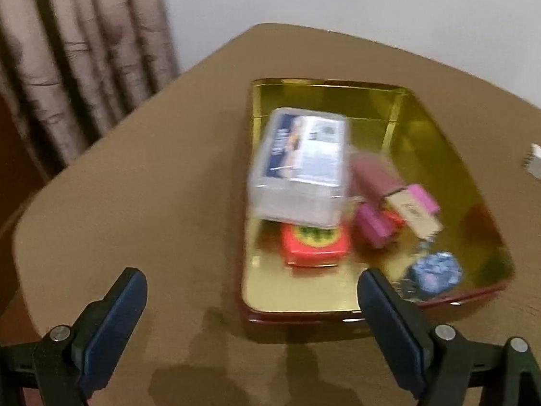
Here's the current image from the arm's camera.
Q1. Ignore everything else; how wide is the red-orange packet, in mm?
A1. 26

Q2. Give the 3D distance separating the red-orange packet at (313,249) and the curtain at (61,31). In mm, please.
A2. 662

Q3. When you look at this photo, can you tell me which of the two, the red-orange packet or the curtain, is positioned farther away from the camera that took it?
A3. curtain

